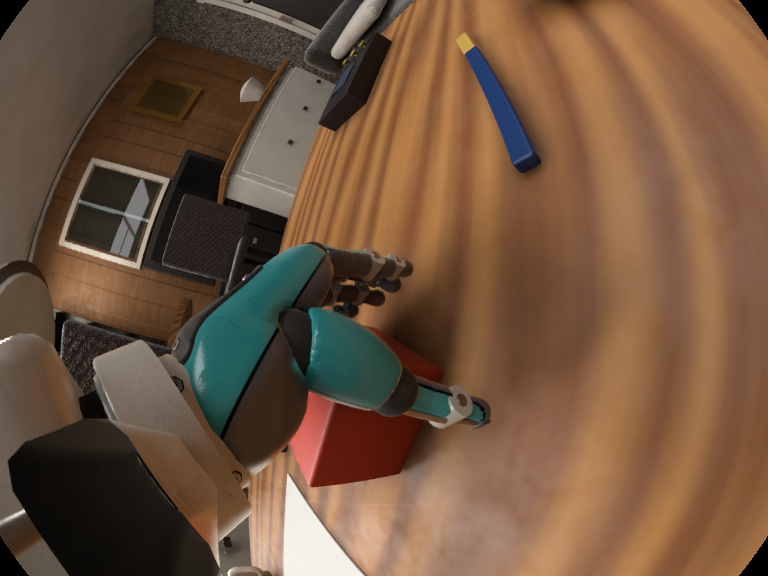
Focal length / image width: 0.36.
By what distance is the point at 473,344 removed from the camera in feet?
0.388

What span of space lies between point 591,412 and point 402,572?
0.144 metres

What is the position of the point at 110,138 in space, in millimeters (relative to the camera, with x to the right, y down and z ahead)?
(-2979, -1629, 1598)

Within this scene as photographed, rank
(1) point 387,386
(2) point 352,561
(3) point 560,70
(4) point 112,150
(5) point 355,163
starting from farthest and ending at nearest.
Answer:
(4) point 112,150
(5) point 355,163
(2) point 352,561
(3) point 560,70
(1) point 387,386

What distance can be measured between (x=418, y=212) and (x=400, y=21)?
1.643ft

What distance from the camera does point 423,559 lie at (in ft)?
0.314

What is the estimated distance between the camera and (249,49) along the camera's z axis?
2.300 meters

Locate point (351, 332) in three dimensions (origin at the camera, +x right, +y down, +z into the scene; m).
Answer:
(-0.007, 0.010, 0.061)

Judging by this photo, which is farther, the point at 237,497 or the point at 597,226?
the point at 597,226

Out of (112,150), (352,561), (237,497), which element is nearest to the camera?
(237,497)

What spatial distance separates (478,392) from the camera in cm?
10.9

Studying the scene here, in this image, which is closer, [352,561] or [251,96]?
[352,561]

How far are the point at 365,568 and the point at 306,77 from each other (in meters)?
2.687

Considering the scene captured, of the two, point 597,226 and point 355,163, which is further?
point 355,163

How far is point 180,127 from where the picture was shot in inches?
83.18

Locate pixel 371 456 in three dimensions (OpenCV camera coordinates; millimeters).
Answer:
(-6, 80, 114)

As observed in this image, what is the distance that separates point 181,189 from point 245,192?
3.049 ft

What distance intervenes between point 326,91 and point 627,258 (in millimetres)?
2562

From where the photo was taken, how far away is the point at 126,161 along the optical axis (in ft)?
5.802

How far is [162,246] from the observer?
1871 mm

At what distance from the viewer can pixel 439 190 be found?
6.40 inches

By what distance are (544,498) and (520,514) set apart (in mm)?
13

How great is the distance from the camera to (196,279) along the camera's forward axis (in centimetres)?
208.7
